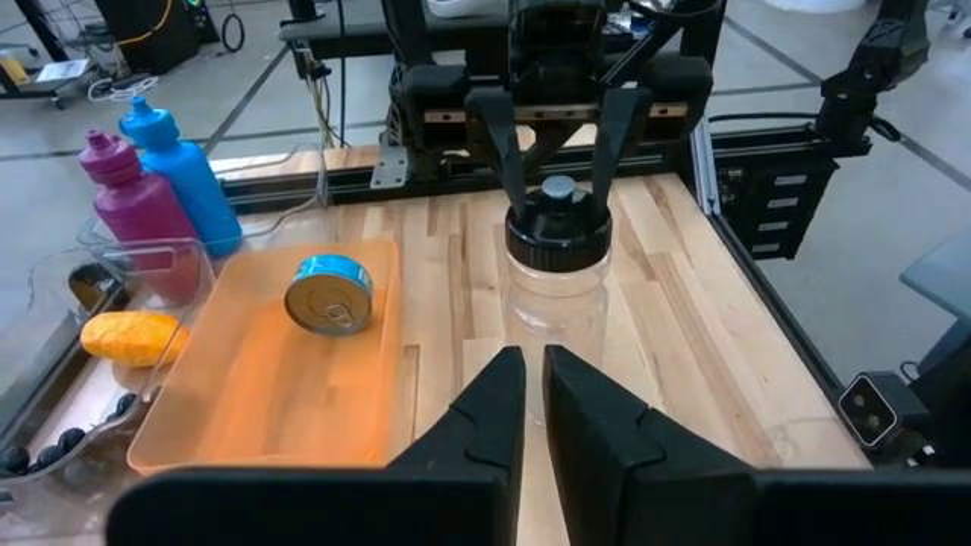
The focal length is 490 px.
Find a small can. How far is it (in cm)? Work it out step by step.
Location: (331, 287)
Edges: (285, 294), (372, 294)
Apparent size = 372 - 285 = 87 px
Real size ~ 8.3 cm
Depth = focal length * real size / apparent size = 490 * 8.3 / 87 = 46.7 cm
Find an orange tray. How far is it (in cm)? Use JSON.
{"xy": [275, 401], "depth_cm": 46.5}
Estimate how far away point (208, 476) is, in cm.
3.5
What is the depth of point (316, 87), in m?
1.105
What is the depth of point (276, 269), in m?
0.549
